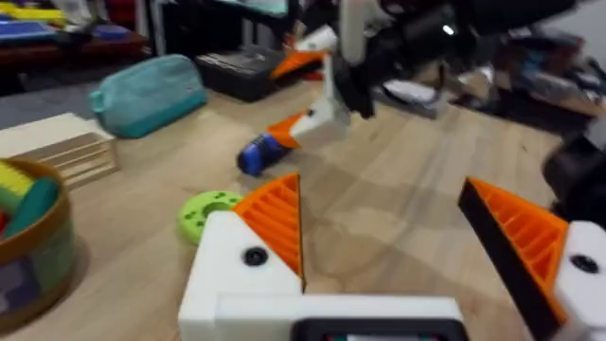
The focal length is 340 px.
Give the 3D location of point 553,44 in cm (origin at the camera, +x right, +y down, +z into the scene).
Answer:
(119.8, -61.5, 163.0)

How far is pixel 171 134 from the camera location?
23.66 inches

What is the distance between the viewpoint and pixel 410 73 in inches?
14.31

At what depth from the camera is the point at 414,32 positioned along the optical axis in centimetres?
33.6

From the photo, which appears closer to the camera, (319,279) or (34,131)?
(319,279)

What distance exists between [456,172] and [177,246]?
483 mm

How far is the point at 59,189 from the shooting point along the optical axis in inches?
11.68

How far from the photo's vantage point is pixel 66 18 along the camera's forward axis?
56.39 inches

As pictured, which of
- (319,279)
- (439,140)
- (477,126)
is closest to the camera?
(319,279)

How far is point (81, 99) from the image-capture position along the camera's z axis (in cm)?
131.3

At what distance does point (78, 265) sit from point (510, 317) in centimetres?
45.5

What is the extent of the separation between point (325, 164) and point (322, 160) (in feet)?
0.04

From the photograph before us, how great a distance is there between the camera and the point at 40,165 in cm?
32.2

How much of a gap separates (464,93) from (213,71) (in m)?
1.31

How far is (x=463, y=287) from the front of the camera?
39.5 cm

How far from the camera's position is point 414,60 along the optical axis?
34.9 cm

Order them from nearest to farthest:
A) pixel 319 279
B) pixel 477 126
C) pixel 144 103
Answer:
pixel 319 279, pixel 144 103, pixel 477 126

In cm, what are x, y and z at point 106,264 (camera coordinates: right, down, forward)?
(-20.1, 9.4, 35.7)

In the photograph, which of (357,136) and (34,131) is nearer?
(34,131)

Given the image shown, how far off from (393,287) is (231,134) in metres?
0.39

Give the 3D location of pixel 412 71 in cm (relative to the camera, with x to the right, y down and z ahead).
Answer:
(11.8, -10.8, 36.2)

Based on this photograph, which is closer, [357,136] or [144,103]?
[144,103]

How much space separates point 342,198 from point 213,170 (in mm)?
198
